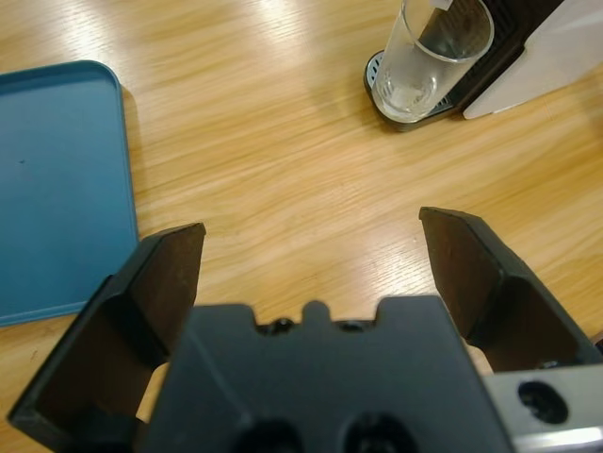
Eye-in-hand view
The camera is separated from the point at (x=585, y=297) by 296 mm.
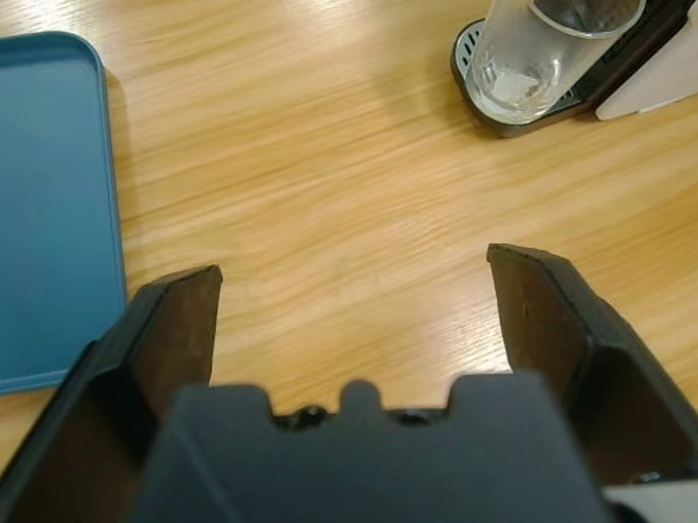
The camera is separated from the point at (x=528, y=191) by 305 mm.
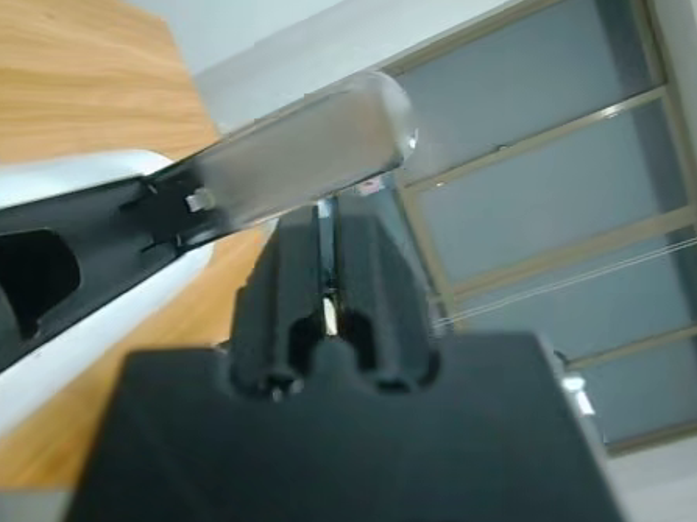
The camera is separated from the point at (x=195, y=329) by 627 mm.
